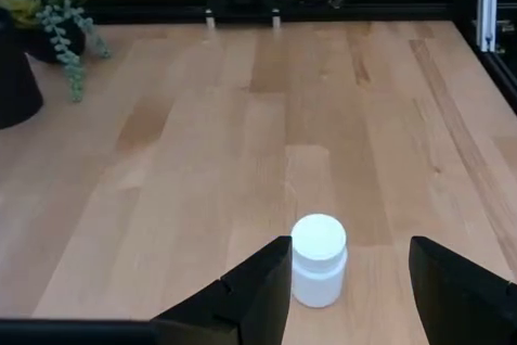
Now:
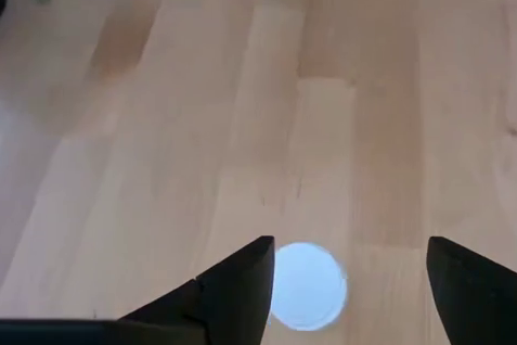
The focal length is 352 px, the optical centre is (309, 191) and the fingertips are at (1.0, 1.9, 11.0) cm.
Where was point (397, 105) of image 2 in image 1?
[358, 159]
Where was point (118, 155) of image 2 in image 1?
[146, 200]
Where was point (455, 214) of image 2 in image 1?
[410, 221]
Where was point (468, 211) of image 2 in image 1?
[418, 219]
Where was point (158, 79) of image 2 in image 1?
[177, 148]
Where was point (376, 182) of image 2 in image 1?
[352, 206]
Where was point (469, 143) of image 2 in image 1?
[411, 179]
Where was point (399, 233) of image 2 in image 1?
[373, 237]
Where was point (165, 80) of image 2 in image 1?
[182, 149]
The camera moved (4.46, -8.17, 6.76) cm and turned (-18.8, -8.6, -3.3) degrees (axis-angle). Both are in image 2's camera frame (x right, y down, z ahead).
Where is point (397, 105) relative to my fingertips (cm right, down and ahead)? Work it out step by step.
Match in image 1: (358, 159)
Lens distortion: small
Without the rotation = (358, 159) rotated by (18.8, 8.6, 3.3) degrees = (427, 36)
Disparity in y = 36 - 105 = -69 px
Pixels from centre = 36 - 191 = -155 px
Depth = (focal length · move down - pixels from centre · move ahead) / disparity = (352 · (-8.17) - (-155) · 6.76) / (-69) = (-2875.84 - (-1047.8)) / (-69) = -1828.04 / (-69) = 26.5 cm
Right of the camera = (x - centre x) · depth / focal length = (397 - 309) · 26.5 / 352 = 6.6 cm
Down from the camera = (y - centre y) · depth / focal length = (105 - 191) · 26.5 / 352 = -6.5 cm
Offset = (right, down, depth) - fingertips = (6.6, -6.5, 26.5) - (1.0, 1.9, 11.0) = (5.6, -8.4, 15.5) cm
Would the fingertips close on that exact spot? no
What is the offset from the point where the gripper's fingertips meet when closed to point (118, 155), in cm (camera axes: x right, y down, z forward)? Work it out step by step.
Match in image 1: (146, 200)
Lens distortion: small
Without the rotation = (146, 200) rotated by (18.8, 8.6, 3.3) degrees = (204, 76)
Disparity in x = 204 - 118 = 86 px
Pixels from centre = 204 - 309 = -105 px
Depth = (focal length · move right - pixels from centre · move ahead) / disparity = (352 · 4.46 - (-105) · 6.76) / 86 = (1569.92 - (-709.8)) / 86 = 2279.72 / 86 = 26.5 cm
Right of the camera = (x - centre x) · depth / focal length = (118 - 309) · 26.5 / 352 = -14.4 cm
Down from the camera = (y - centre y) · depth / focal length = (155 - 191) · 26.5 / 352 = -2.7 cm
Offset = (right, down, depth) - fingertips = (-14.4, -2.7, 26.5) - (1.0, 1.9, 11.0) = (-15.4, -4.6, 15.5) cm
Would the fingertips close on that exact spot? no
